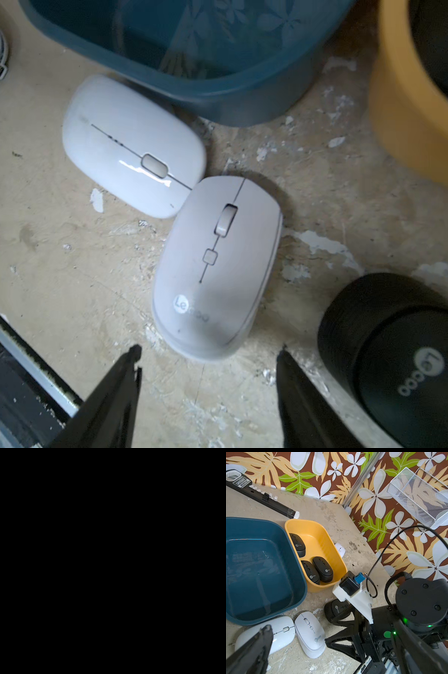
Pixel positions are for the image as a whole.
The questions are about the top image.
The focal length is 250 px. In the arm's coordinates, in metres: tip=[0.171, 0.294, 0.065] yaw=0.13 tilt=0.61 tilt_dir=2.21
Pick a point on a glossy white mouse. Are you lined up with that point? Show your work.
Glossy white mouse: at (132, 145)
Going straight down, the gripper lands at: (224, 337)
Error right in the picture ≈ -0.052 m
Error up in the picture ≈ 0.095 m
Picture right, in the arm's axes = (cos(yaw), sin(yaw)) = (cos(0.13), sin(0.13)) = (0.992, 0.130)
Picture up, in the arm's axes = (-sin(yaw), cos(yaw)) = (-0.130, 0.992)
Move = error right · picture right + error up · picture up = -0.052 · (0.992, 0.130) + 0.095 · (-0.130, 0.992) = (-0.064, 0.087) m
Target = tip + move = (0.171, 0.294) + (-0.064, 0.087) = (0.107, 0.381) m
Length of the move = √((-0.064)² + 0.087²) = 0.108 m
Lined up (within 0.02 m)? 0.108 ≥ 0.02, so no
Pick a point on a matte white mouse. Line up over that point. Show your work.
Matte white mouse: at (214, 268)
Going straight down, the gripper lands at: (224, 337)
Error right in the picture ≈ -0.004 m
Error up in the picture ≈ 0.032 m
Picture right, in the arm's axes = (cos(yaw), sin(yaw)) = (cos(0.13), sin(0.13)) = (0.992, 0.130)
Picture up, in the arm's axes = (-sin(yaw), cos(yaw)) = (-0.130, 0.992)
Move = error right · picture right + error up · picture up = -0.004 · (0.992, 0.130) + 0.032 · (-0.130, 0.992) = (-0.008, 0.031) m
Target = tip + move = (0.171, 0.294) + (-0.008, 0.031) = (0.163, 0.325) m
Length of the move = √((-0.008)² + 0.031²) = 0.032 m
Lined up before moving (within 0.02 m)? 0.032 ≥ 0.02, so no
